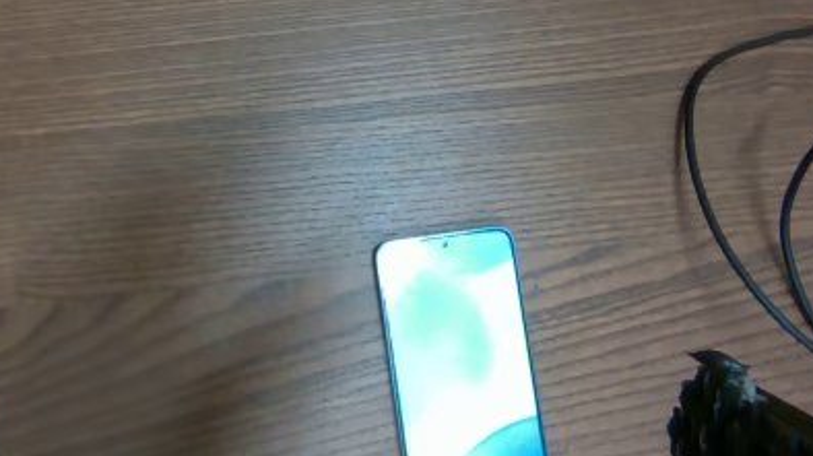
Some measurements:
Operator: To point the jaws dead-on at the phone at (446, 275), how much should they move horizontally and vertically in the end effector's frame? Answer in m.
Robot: 0.071m right and 0.134m down
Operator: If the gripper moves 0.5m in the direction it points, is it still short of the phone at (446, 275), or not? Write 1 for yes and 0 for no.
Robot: 0
